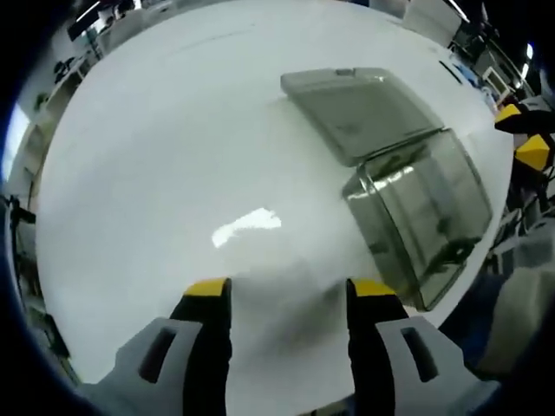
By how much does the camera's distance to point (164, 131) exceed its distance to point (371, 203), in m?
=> 0.055
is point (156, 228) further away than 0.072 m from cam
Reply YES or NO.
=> YES
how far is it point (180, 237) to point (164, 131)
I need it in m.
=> 0.122
